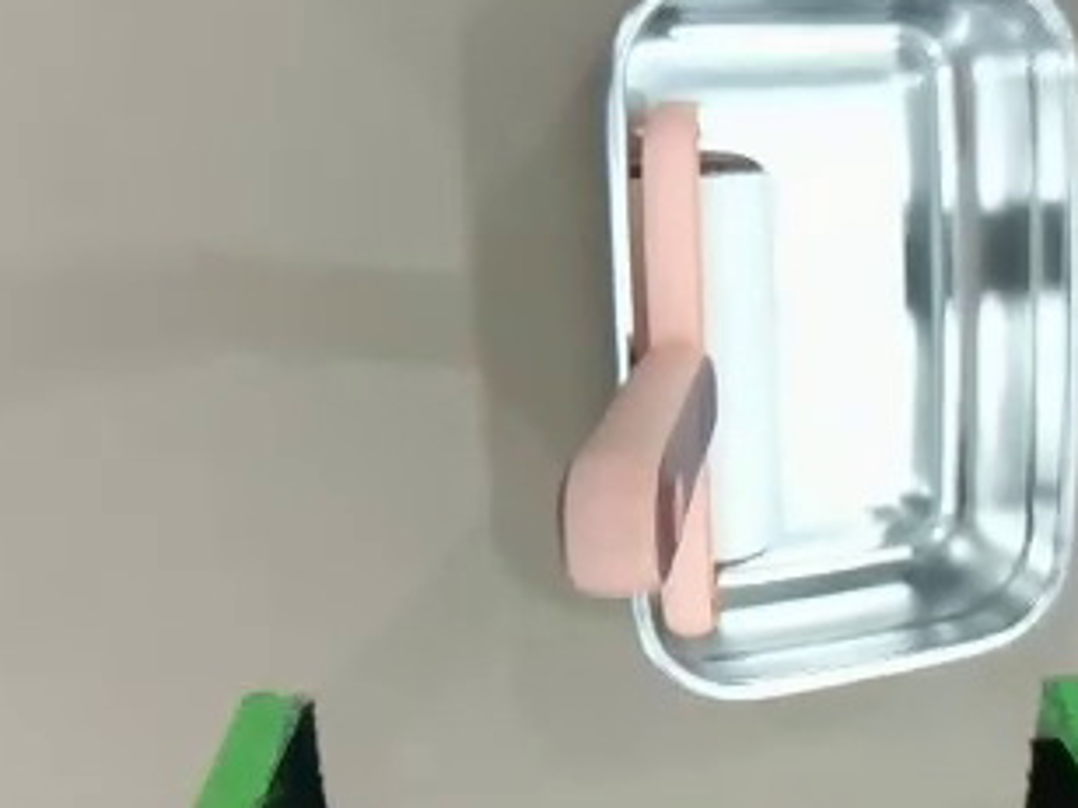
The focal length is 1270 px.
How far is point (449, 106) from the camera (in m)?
0.334
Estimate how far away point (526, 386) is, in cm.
35.2
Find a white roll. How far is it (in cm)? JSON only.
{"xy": [736, 190], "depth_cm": 31.1}
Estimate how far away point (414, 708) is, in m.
0.359
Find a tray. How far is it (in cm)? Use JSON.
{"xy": [897, 92], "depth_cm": 36.6}
